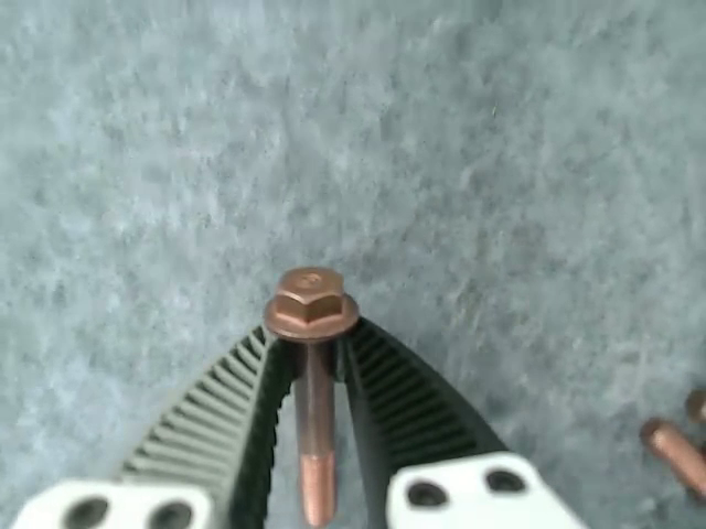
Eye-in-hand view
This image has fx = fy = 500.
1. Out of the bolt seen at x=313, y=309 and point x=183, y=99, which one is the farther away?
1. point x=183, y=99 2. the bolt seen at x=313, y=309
1
